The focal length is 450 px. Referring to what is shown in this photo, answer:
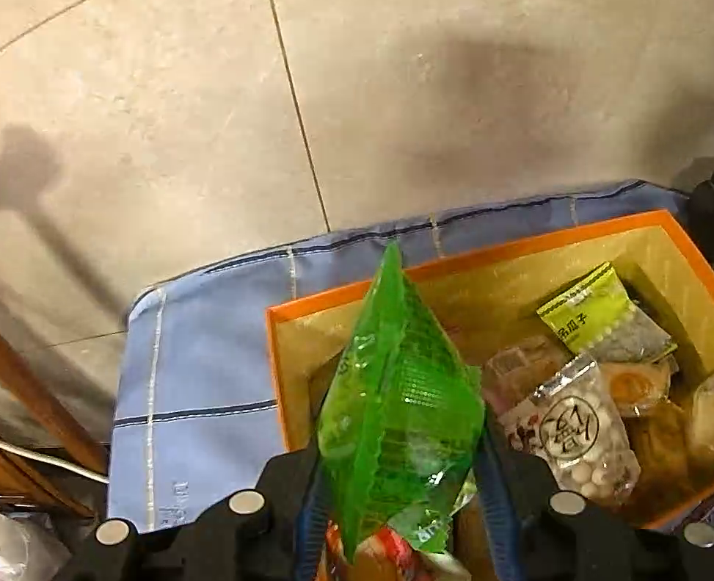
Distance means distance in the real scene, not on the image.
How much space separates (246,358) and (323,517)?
13.48 inches

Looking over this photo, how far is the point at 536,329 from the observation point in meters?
0.367

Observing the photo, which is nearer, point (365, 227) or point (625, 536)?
point (625, 536)

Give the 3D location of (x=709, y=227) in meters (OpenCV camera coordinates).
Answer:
(0.347, -0.068, 0.345)

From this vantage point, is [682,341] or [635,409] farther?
[682,341]

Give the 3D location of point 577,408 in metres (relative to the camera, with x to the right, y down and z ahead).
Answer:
(0.138, 0.074, 0.253)

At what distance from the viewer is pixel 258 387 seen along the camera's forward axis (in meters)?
0.396

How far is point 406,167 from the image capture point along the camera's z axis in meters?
0.396

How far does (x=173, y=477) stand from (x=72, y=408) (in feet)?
1.862

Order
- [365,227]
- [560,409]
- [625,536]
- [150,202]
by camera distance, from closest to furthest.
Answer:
[625,536] → [560,409] → [150,202] → [365,227]

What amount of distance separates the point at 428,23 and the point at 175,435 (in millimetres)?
403

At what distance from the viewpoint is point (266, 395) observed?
390 millimetres

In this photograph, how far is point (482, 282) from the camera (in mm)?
330

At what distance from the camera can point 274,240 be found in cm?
45.5

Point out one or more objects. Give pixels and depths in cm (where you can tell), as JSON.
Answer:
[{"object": "crinkly green plastic snack packet", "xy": [398, 405]}, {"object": "blue checked cloth", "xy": [207, 383], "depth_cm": 40.6}]

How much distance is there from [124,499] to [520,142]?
49.3cm

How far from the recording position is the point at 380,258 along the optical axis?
0.454 meters

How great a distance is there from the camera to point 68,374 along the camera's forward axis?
2.089 feet
